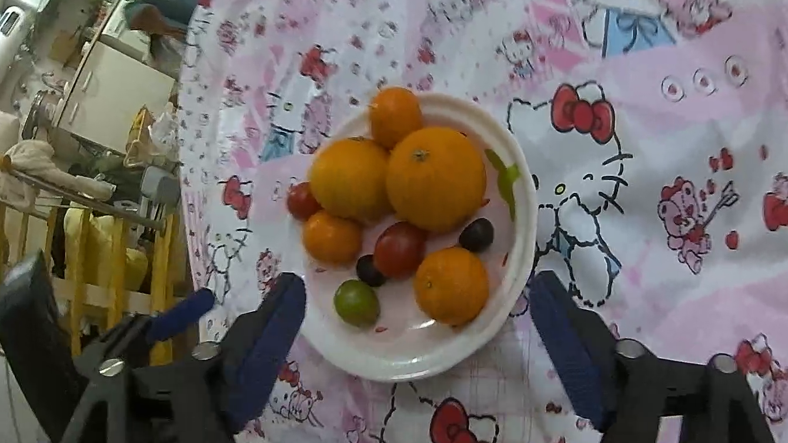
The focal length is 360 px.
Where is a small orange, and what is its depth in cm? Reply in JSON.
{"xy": [451, 286], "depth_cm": 18.8}
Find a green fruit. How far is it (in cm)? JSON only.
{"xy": [357, 303], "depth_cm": 23.0}
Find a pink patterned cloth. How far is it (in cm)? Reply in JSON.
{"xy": [697, 203], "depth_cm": 14.9}
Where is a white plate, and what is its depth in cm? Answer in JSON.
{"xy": [514, 262], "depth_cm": 18.7}
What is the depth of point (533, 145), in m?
0.214
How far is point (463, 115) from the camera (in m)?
0.235
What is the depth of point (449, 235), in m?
0.234
